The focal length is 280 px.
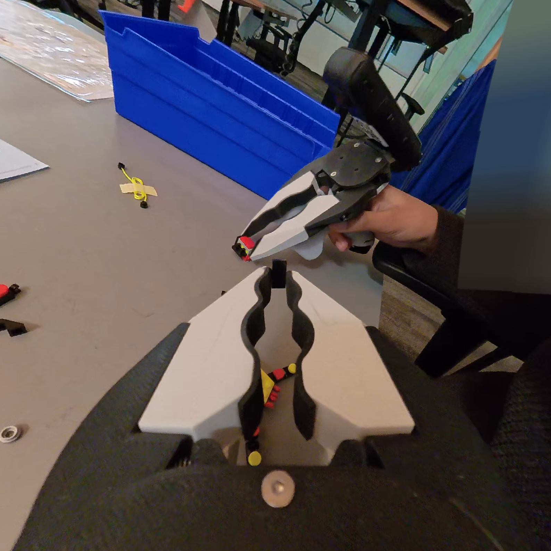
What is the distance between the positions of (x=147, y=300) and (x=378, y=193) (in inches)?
9.69

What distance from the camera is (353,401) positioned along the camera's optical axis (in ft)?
0.220

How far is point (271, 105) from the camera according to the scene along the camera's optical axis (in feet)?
1.711

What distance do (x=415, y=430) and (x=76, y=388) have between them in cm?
18.8

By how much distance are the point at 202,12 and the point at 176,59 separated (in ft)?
9.446

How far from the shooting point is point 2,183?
10.01 inches

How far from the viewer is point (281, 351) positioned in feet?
0.792

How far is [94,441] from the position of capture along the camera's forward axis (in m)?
0.059

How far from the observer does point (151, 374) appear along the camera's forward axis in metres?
0.075

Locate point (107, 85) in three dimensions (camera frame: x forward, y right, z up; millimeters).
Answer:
(463, -254, 285)

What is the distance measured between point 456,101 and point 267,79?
1371mm

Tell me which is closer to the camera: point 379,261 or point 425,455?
point 425,455

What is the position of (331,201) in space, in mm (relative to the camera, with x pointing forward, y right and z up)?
(269, 54, 67)

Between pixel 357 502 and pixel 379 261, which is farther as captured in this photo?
pixel 379 261

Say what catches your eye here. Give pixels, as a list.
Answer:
- small black brick [278, 273]

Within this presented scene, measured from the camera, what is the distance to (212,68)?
521 millimetres

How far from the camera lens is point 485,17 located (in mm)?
3850
